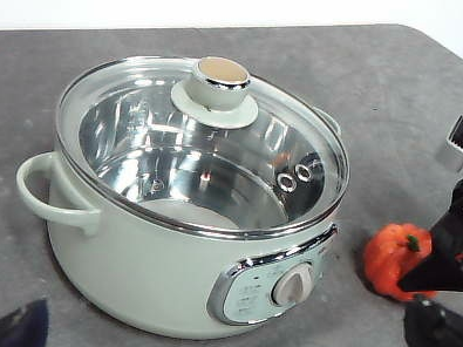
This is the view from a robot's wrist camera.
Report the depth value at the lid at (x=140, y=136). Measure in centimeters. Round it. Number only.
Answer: 50
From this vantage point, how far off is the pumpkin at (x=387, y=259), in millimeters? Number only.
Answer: 512
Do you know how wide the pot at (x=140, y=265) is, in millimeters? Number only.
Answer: 234
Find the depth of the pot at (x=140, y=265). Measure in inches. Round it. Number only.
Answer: 15
